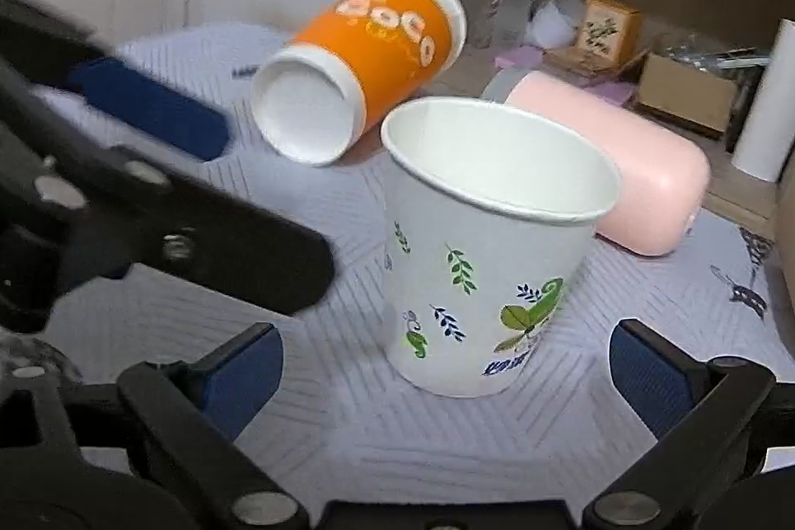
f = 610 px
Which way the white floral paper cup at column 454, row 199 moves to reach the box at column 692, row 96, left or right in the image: right.
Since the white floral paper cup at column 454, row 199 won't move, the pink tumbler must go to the left in the image to meet it.
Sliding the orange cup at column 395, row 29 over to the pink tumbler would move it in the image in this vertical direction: down.
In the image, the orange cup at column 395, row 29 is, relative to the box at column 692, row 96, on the left.
